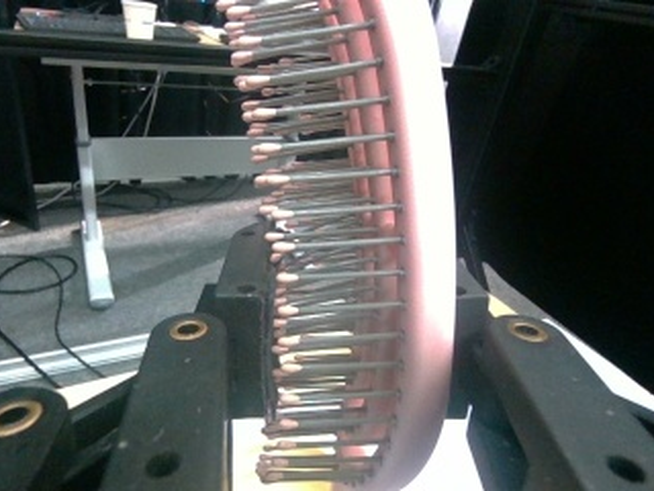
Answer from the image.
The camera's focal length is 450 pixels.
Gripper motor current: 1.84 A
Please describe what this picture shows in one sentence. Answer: A pink brush with rows of dark, pale-tipped bristles is positioned between the black jaws of a gripper, with a desk, a white cup and loose cables in the background.
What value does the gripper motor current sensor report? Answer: 1.84 A
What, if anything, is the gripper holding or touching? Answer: The gripper is holding a pink hairbrush with many bristles.
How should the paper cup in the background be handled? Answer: Gently and upright, without squeezing.
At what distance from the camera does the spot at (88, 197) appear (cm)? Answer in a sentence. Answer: In camera coordinates, the spot at (88, 197) has a depth of 144 cm.
